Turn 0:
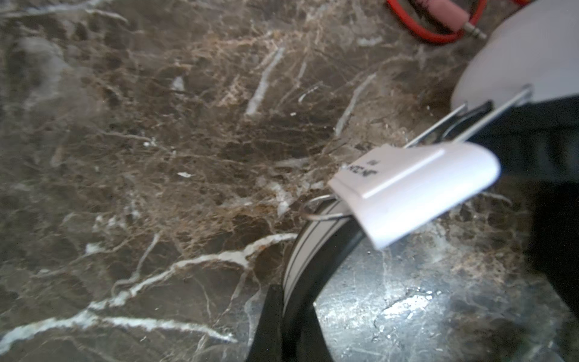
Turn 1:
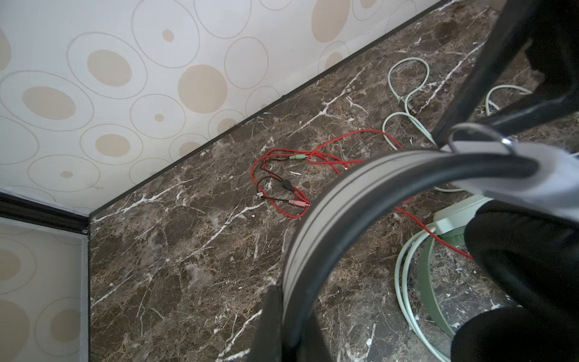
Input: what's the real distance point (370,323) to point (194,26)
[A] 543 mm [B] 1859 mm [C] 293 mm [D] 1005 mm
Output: A
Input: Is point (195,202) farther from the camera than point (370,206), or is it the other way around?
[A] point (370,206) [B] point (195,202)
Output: B
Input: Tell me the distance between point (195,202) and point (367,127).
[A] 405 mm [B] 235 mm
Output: A
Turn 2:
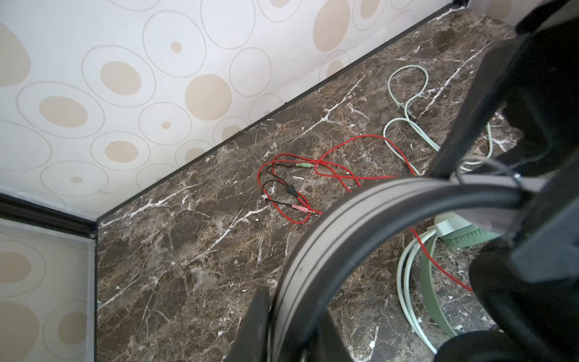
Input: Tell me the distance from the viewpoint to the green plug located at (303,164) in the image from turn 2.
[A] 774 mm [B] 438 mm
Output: B
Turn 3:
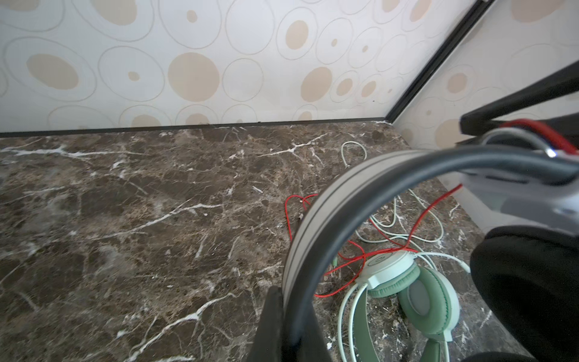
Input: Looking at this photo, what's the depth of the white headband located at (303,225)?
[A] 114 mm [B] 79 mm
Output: B
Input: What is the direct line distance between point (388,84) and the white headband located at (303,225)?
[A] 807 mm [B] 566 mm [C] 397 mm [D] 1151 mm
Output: A
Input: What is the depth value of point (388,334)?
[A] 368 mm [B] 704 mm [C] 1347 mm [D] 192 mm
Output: A
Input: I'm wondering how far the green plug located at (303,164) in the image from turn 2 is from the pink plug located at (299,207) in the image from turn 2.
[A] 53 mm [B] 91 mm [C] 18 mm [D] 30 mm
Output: B
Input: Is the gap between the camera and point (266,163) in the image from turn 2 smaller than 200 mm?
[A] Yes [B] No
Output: B
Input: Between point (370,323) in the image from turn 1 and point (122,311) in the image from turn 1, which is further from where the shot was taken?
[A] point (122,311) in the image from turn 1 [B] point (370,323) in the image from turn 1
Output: A
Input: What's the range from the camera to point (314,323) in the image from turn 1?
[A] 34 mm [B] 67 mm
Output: B
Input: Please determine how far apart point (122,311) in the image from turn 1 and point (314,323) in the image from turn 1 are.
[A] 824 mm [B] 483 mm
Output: B
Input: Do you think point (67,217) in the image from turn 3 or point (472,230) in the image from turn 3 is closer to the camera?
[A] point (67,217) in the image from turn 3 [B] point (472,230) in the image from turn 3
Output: A
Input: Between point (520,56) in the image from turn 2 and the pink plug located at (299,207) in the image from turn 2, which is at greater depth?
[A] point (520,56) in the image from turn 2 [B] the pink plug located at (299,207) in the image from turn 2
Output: B
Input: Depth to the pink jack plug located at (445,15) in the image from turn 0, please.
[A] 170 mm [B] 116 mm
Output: B
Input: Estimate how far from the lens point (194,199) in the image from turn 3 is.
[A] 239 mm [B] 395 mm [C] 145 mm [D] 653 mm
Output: B
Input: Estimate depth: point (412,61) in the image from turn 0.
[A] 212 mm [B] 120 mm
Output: B
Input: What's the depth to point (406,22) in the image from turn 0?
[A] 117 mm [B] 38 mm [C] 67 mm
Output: A
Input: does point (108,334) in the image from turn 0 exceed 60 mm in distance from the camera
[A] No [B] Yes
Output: B
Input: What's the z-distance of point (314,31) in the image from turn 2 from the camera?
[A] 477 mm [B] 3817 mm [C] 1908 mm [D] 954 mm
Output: A
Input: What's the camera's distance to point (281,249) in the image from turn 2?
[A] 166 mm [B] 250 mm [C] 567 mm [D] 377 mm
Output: D
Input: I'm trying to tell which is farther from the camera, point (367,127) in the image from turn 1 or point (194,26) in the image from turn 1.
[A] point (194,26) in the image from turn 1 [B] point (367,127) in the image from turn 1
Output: B
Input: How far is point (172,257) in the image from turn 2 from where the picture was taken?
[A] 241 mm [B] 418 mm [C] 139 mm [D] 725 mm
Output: B
